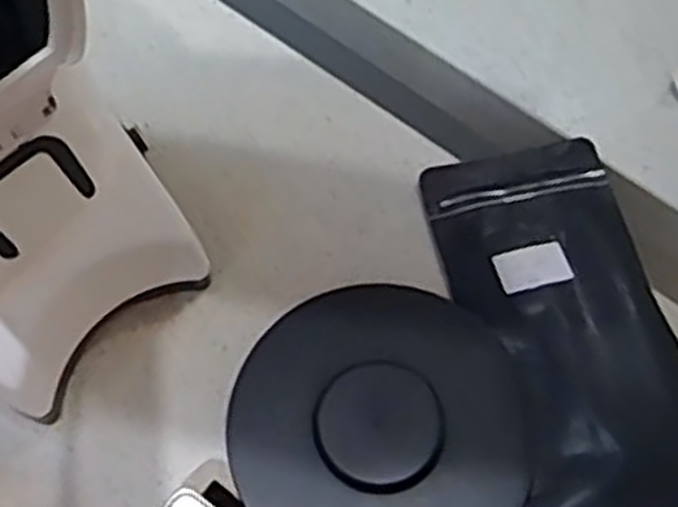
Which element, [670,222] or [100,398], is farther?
[670,222]

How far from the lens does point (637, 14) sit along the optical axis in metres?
0.76

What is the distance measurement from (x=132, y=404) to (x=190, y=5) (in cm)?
33.3

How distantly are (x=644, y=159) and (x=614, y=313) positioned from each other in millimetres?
139

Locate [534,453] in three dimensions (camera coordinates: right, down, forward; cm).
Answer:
(12.4, 12.7, 61.1)

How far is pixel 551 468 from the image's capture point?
606mm

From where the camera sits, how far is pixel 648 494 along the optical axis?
59.1 centimetres

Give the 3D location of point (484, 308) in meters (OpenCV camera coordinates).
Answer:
(0.099, 0.038, 0.650)

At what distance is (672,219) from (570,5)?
193 mm

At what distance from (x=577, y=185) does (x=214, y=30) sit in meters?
0.31

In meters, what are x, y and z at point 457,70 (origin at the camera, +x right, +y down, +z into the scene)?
(0.094, -0.146, 0.741)

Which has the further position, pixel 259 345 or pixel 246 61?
pixel 246 61

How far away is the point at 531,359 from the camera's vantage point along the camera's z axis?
24.95 inches

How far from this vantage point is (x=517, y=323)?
643 millimetres

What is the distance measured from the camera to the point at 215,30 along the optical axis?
0.74 m

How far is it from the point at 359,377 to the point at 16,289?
23.7 cm

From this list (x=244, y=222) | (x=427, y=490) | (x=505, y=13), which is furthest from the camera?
(x=505, y=13)

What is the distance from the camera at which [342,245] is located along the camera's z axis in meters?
0.68

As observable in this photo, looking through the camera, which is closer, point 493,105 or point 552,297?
point 552,297

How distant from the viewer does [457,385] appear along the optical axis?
0.63 meters

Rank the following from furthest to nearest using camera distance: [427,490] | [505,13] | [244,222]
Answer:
[505,13] > [244,222] > [427,490]

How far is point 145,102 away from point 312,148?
0.14 metres

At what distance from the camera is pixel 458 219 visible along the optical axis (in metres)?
0.68
